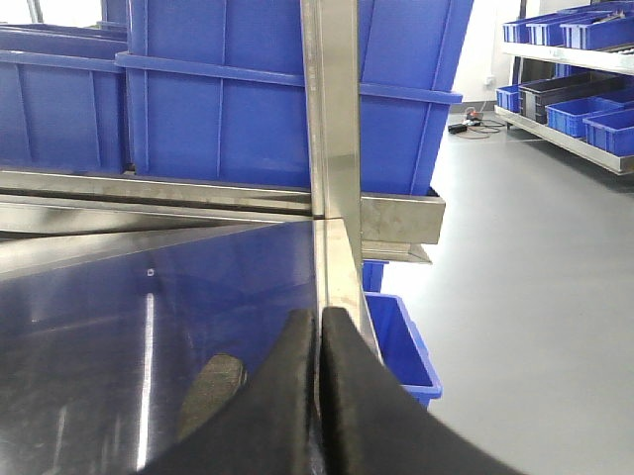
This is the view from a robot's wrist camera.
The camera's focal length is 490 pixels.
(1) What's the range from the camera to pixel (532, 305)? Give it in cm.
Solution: 202.1 cm.
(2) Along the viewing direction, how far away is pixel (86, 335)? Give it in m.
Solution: 0.422 m.
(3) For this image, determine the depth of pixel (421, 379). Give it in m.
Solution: 1.043 m.
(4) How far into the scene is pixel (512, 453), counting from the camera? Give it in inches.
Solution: 53.5 in.
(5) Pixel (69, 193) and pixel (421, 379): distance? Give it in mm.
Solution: 770 mm.
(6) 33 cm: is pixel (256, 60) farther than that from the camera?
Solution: Yes.
